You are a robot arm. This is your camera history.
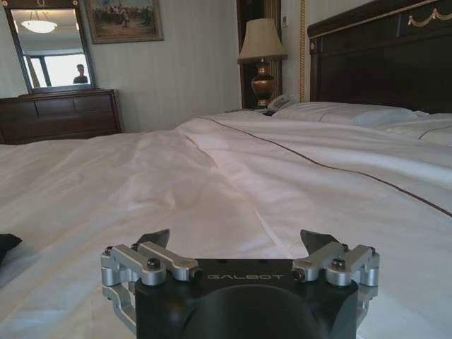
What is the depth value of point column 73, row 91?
approximately 9.6ft
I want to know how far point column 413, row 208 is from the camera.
approximately 1.1ft
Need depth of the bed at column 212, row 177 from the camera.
approximately 2.6ft
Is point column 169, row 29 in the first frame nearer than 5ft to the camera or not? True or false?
false
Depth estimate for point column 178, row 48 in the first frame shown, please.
approximately 11.2ft
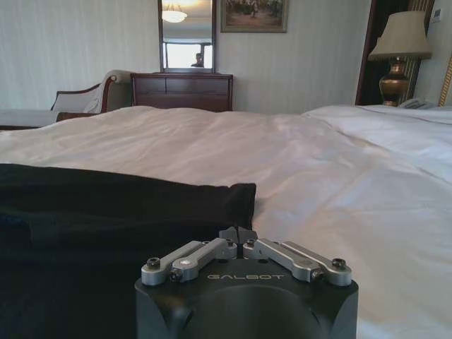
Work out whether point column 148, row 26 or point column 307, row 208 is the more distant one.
point column 148, row 26
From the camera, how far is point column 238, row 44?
approximately 11.3ft
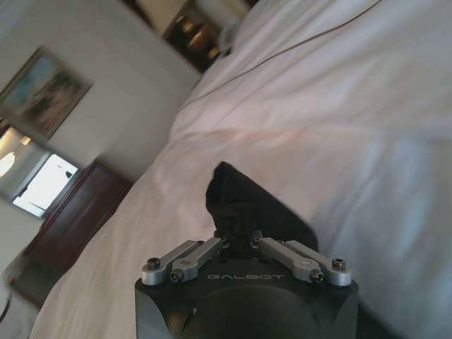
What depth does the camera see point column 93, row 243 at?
approximately 4.4ft
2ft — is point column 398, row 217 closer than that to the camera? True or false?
true
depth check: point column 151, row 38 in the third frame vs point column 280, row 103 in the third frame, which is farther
point column 151, row 38 in the third frame
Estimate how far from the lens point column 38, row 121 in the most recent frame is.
approximately 9.9ft
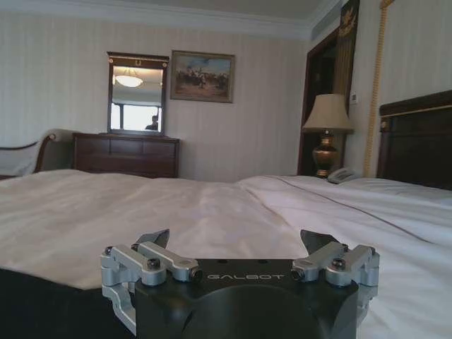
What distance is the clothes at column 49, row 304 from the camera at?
approximately 1.1ft
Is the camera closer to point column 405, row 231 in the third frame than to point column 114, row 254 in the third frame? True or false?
true
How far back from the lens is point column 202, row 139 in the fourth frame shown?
approximately 12.0ft
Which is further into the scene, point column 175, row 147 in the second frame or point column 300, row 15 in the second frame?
point column 300, row 15 in the second frame
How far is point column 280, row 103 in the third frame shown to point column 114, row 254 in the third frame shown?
approximately 2.5ft
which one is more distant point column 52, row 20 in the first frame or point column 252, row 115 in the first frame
point column 52, row 20 in the first frame
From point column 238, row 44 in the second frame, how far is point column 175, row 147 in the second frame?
approximately 10.2ft
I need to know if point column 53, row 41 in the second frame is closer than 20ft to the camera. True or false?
true
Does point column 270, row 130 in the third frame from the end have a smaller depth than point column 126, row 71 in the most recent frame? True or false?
true
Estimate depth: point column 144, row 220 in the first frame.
approximately 1.8ft
